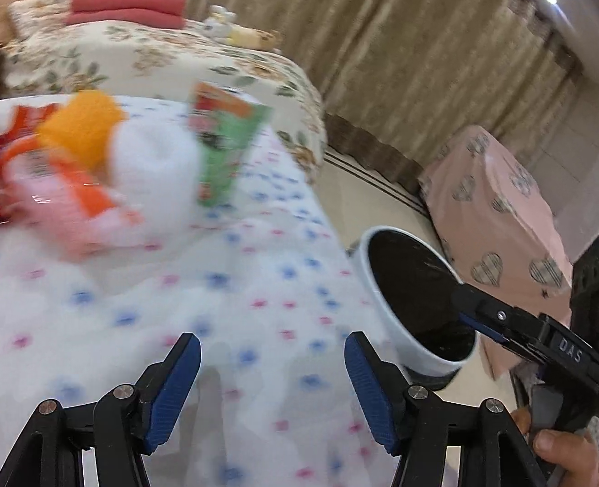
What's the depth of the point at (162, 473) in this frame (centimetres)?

approximately 7.7 cm

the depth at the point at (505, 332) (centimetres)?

approximately 13.3 cm

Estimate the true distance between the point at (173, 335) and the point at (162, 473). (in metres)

approximately 0.070 m

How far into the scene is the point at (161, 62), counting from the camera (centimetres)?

approximately 68.2 cm

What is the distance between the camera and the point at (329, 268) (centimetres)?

approximately 22.0 cm

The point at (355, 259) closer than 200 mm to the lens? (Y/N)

N

